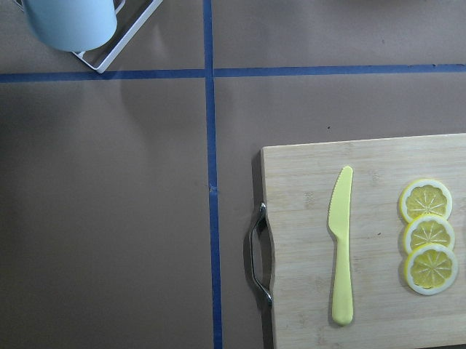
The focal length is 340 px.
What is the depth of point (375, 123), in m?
0.392
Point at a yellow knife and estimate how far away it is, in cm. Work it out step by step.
Position in the image: (338, 210)
Edges: (340, 171), (340, 324)
Span in pixels = 324 - 171 = 153 px
Physical span ≈ 16.7 cm
Depth = focal length * physical span / span in pixels = 340 * 16.7 / 153 = 37.1 cm
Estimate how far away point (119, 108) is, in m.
0.379
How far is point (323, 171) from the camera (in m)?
0.377
